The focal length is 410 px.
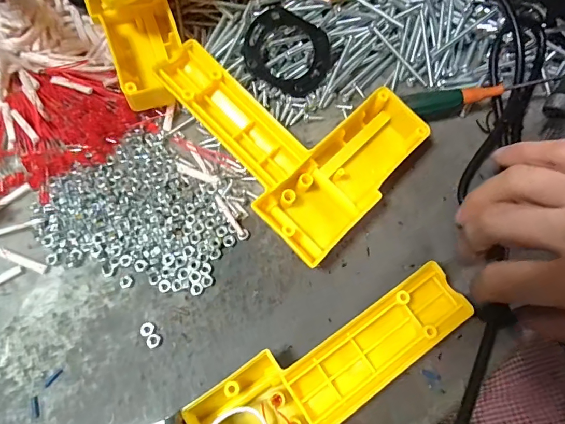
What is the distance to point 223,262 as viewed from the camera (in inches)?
9.58

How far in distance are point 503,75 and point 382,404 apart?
0.235 metres

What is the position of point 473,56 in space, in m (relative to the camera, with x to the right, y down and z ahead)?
(0.142, -0.115, 0.295)

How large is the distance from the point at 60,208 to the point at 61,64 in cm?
10.4

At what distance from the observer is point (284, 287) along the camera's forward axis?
23.8cm

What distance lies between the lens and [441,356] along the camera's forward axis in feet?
0.731

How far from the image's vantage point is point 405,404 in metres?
0.215

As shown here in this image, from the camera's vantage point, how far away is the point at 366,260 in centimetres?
24.2

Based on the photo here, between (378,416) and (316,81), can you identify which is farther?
(316,81)

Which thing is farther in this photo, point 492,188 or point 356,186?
point 356,186

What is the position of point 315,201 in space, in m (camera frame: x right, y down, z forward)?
(0.020, -0.006, 0.249)

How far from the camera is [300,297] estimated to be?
236 mm

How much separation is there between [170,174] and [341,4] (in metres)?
0.172

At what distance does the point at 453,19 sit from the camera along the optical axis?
28.8 cm

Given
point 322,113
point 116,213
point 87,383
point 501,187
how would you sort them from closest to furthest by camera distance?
point 501,187, point 87,383, point 116,213, point 322,113

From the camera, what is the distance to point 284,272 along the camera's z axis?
241 millimetres

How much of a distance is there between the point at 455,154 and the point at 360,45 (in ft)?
0.333

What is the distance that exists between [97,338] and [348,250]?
14.8 cm

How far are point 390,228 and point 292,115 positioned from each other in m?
0.100

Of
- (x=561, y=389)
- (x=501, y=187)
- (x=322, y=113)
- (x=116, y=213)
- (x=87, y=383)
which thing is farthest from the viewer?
(x=561, y=389)

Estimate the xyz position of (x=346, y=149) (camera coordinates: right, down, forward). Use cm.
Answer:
(4.1, -4.0, 25.6)

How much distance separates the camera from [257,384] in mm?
210
